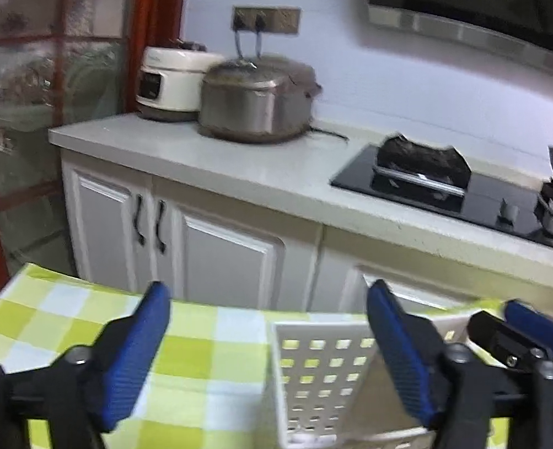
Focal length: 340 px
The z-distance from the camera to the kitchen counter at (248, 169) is 624 millimeters.
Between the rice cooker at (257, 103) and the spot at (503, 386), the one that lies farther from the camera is the rice cooker at (257, 103).
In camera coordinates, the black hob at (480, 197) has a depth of 645 millimeters.
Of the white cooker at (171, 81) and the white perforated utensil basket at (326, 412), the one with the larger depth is the white cooker.
